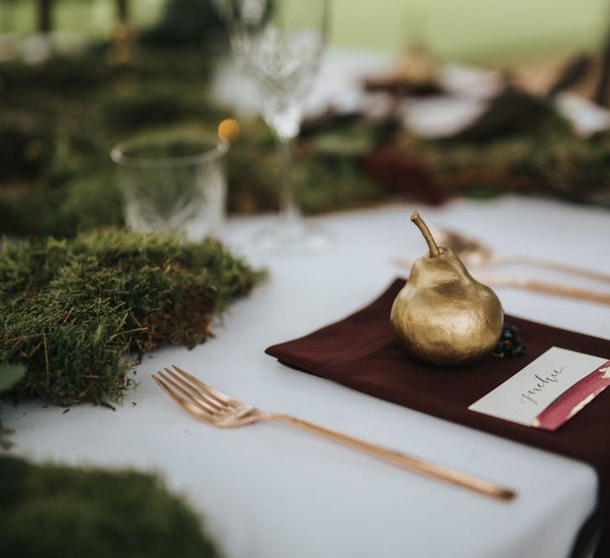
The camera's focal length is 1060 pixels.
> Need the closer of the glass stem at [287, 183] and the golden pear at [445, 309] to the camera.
the golden pear
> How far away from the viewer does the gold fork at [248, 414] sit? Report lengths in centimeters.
57.5 cm
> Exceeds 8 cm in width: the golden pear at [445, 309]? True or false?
false
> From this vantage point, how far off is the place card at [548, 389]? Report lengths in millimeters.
581 mm
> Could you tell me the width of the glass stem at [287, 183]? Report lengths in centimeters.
1.1 cm
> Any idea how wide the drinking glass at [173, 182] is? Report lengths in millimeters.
91 mm
